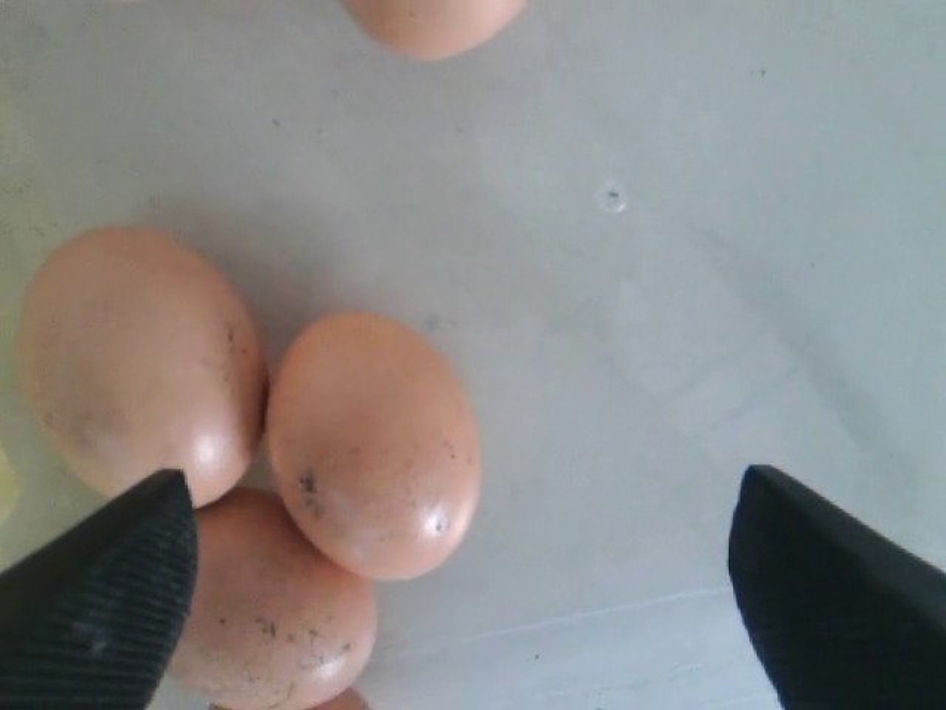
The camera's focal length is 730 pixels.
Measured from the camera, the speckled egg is thirteen centimetres away.
